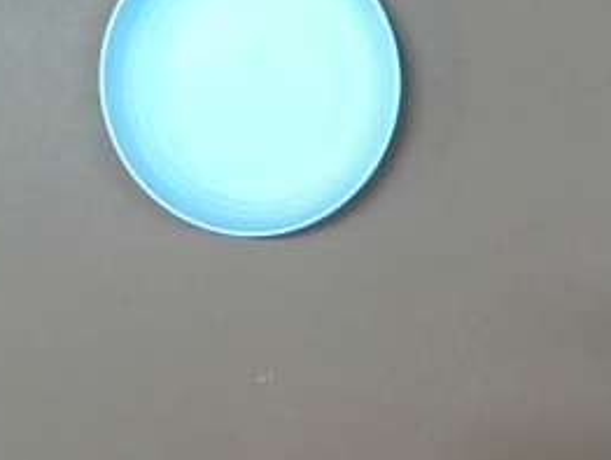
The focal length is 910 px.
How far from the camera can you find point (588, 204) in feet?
2.006

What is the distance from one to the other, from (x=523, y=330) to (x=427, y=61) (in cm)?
19.5

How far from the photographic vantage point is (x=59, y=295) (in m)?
0.666

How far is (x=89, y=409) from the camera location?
0.668 metres

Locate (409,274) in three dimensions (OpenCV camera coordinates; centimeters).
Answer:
(7.3, 3.2, 63.1)

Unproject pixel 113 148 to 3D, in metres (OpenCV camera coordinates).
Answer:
(-0.132, -0.055, 0.654)

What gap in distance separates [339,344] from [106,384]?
0.174m

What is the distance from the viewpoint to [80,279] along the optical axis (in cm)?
66.3

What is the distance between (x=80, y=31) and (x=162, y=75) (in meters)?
0.066

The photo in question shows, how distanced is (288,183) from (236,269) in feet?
0.236

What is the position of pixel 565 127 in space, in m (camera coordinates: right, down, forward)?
(0.176, -0.069, 0.611)

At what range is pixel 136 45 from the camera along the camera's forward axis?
2.077 feet

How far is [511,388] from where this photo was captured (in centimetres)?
62.6

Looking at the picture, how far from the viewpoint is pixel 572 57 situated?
608 millimetres

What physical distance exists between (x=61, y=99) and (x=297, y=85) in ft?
0.543

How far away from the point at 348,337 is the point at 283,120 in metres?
0.156

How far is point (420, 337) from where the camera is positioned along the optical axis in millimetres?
632

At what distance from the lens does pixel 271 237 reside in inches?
25.28
